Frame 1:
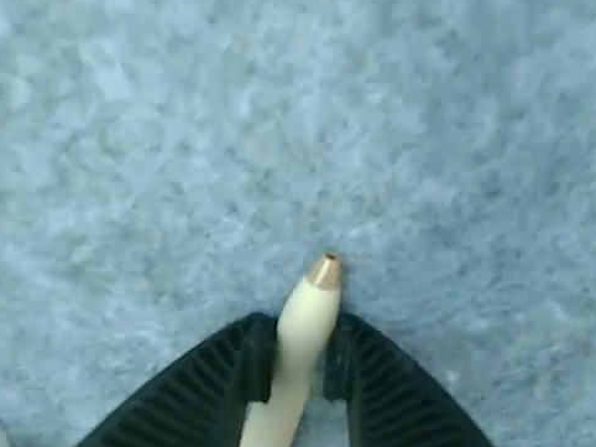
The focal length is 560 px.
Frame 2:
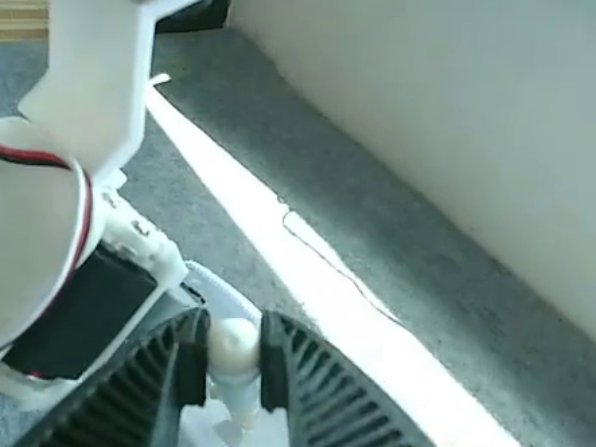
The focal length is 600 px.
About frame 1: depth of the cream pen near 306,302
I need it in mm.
107mm
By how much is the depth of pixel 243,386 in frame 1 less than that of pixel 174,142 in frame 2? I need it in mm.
457mm
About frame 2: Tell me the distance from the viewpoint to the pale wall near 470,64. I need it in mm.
528mm
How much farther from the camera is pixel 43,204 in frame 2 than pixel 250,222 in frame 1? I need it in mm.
29mm
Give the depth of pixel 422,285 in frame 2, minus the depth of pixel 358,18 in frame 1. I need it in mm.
420mm
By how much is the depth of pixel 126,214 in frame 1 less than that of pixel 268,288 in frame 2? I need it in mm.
356mm
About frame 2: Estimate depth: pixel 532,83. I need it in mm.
490mm
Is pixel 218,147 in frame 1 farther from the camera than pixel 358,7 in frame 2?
No
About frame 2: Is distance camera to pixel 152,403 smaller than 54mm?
No
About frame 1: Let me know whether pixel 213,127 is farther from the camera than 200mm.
No
